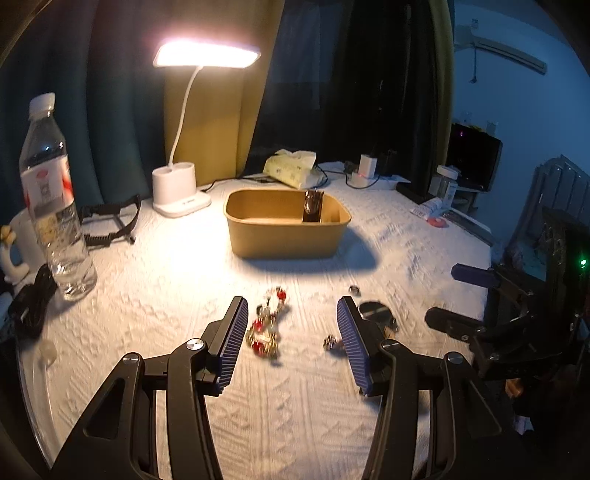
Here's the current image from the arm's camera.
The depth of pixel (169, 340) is 16.6 centimetres.
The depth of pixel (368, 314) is 21.2 centimetres.
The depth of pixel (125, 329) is 16.1 centimetres.
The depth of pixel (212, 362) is 7.1 centimetres.
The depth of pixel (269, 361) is 16.8 centimetres.
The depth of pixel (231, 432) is 11.0 centimetres.
